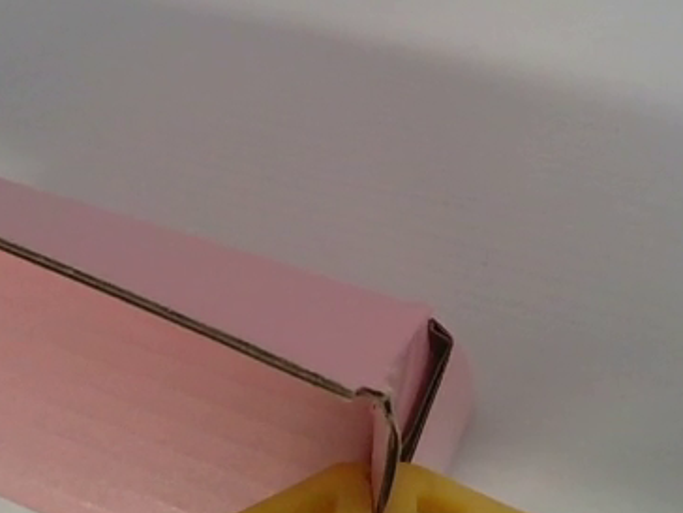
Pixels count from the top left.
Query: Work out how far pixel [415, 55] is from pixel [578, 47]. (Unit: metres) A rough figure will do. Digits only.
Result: 0.05
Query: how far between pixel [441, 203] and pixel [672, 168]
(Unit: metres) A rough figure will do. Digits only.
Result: 0.07
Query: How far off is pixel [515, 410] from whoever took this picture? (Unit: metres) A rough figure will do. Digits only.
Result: 0.19
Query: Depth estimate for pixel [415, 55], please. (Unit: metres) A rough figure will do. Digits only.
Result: 0.23
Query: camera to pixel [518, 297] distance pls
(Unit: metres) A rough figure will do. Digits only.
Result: 0.20
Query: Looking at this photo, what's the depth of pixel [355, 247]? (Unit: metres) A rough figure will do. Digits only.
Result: 0.21
